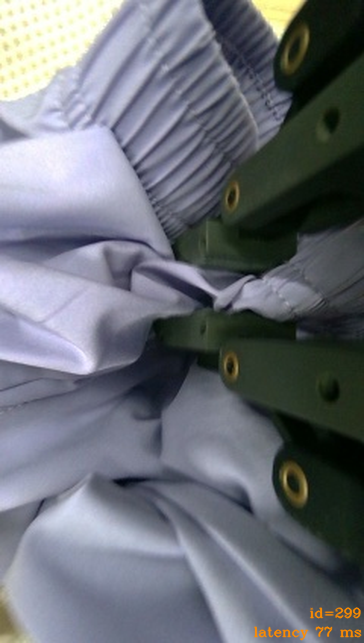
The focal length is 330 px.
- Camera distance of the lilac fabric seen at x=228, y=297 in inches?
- Somewhere near 3.0 inches.
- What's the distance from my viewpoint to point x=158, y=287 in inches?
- 3.2 inches from the camera.
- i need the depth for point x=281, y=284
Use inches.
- It's roughly 3.0 inches from the lens.
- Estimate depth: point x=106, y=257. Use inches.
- 3.1 inches from the camera.
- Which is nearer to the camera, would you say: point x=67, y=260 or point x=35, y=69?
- point x=67, y=260
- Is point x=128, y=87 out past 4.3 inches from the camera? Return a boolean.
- false
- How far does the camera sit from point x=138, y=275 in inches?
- I'd say 3.2 inches.
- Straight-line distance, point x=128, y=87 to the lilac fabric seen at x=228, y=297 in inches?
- That's roughly 2.0 inches.
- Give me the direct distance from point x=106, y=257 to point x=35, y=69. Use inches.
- About 4.5 inches apart.
